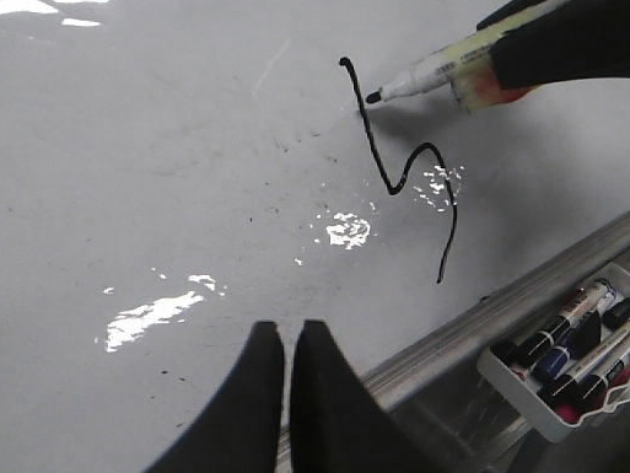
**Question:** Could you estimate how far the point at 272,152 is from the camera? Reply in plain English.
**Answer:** The camera sees the point at 272,152 at a depth of 26.5cm.

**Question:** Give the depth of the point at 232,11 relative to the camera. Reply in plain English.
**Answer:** The distance from the camera to the point at 232,11 is 26.2cm.

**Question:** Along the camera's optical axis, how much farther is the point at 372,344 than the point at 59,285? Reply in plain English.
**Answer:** In this image, the point at 372,344 is behind the point at 59,285 by roughly 7.2cm.

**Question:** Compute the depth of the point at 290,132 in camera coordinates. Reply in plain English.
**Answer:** The depth of the point at 290,132 is 27.2cm.

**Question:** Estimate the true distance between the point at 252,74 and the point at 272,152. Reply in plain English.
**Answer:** Going straight from the point at 252,74 to the point at 272,152 covers 3.6cm.

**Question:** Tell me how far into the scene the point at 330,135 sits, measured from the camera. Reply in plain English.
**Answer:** The range from the camera to the point at 330,135 is 28.4cm.

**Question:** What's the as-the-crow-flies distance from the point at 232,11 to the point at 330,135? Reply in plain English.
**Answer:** As the crow flies, the point at 232,11 to the point at 330,135 is 7.2cm.

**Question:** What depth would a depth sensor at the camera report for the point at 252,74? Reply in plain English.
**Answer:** The point at 252,74 lies at roughly 26.4cm from the camera.

